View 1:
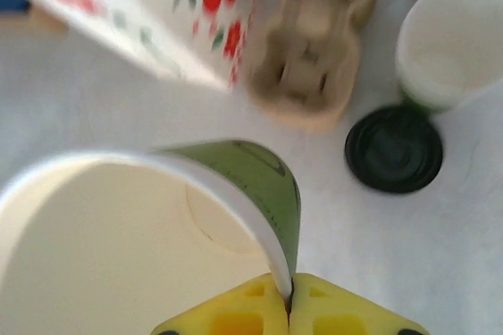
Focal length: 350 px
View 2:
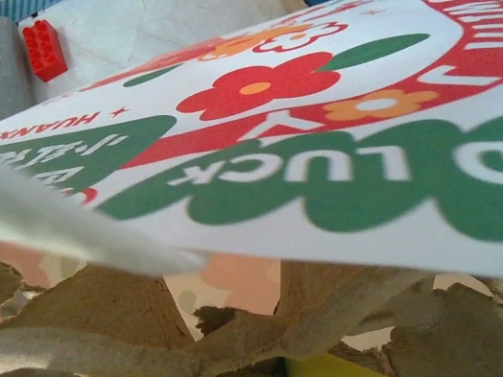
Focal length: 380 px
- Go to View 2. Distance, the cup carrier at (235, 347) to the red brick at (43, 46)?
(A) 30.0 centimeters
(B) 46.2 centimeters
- B
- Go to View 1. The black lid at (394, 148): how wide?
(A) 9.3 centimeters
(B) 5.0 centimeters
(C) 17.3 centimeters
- A
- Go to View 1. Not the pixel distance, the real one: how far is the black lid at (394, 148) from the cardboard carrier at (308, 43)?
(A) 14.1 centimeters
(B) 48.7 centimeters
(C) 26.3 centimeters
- A
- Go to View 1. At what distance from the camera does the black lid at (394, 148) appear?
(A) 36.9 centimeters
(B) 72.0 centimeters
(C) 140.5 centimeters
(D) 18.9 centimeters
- A
